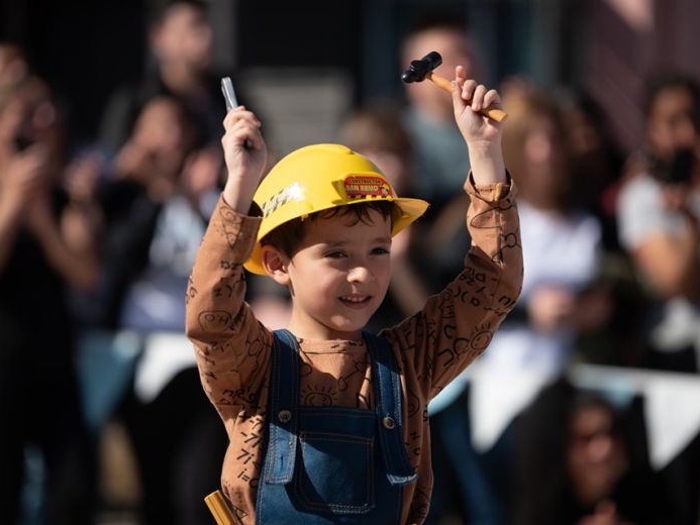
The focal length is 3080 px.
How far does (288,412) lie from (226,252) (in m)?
0.48

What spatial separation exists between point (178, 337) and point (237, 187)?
282 inches

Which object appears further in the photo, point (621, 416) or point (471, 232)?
point (621, 416)

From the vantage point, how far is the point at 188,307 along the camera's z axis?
19.9 feet

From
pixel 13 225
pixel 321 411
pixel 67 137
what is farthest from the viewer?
pixel 67 137

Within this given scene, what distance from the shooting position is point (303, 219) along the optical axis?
639cm

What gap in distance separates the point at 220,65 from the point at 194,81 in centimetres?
580

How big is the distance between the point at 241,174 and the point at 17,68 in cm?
996

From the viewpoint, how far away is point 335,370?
20.9 ft

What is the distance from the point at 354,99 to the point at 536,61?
181 centimetres

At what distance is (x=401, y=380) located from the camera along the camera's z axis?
647 centimetres

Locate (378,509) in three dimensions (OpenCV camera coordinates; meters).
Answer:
(0.06, 0.50, 6.27)

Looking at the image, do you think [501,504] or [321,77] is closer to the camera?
[501,504]

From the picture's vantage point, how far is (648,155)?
512 inches

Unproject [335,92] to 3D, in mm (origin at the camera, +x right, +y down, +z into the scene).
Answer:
(-96, -1151, 20812)

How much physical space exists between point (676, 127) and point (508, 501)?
218cm

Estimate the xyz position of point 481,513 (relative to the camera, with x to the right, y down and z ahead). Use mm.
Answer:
(518, 990, 12143)

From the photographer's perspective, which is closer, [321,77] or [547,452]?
[547,452]

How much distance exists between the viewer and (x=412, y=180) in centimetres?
1248

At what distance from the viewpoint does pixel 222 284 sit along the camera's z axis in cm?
596

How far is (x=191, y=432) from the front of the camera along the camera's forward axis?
1265 cm

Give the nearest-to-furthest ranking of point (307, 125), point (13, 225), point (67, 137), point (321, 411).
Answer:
point (321, 411), point (13, 225), point (67, 137), point (307, 125)

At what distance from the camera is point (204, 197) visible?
13.0m
